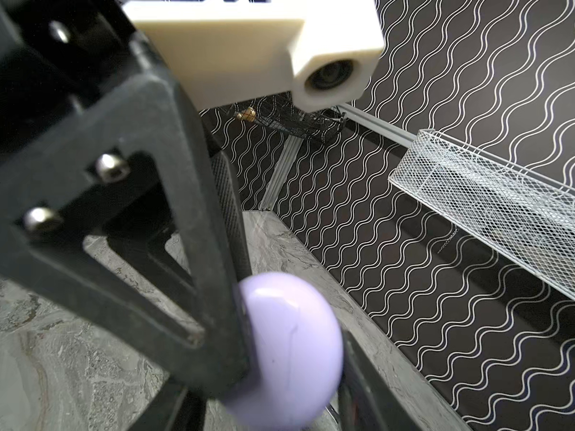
What depth does the camera see the point at (x=281, y=261) at? Report lengths in centimetres. Reply in plain English. The depth is 66.0 cm.
What depth does the camera see the point at (x=154, y=334) at? Report lengths in centimetres. Reply in plain English. The depth is 6.2 cm.
What depth does the camera see the point at (x=171, y=416) at? Report lengths in centimetres. Reply in plain English. The depth is 6.1 cm.
What depth does the camera see the point at (x=484, y=262) at? Report lengths in centimetres. Reply in plain English. The depth is 52.4 cm.
What depth does the camera see the point at (x=548, y=14) at? Report lengths in centimetres. Reply in plain English. The depth is 46.5 cm.
What depth does the camera see the point at (x=518, y=28) at? Report lengths in centimetres. Reply in plain English. The depth is 49.1 cm.
Estimate the distance that separates the point at (x=154, y=334) and the point at (x=548, y=14). Report lengths in centimetres. Reply in plain English. It's about 74.8 cm.
